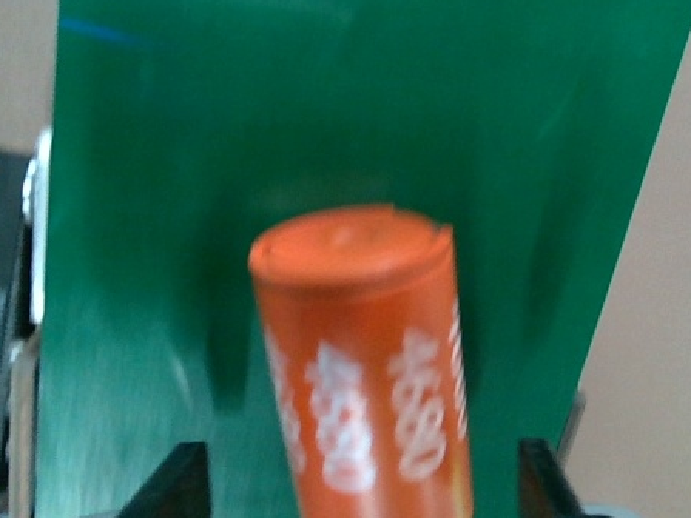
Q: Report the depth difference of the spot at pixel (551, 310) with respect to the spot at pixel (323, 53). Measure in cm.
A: 2.9 cm.
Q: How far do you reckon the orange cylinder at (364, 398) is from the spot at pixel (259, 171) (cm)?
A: 5.9 cm.
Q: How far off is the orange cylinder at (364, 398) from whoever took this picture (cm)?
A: 12.5 cm.
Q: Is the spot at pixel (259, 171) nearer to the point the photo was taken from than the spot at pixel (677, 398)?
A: Yes.
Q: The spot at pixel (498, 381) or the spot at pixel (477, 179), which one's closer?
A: The spot at pixel (477, 179).
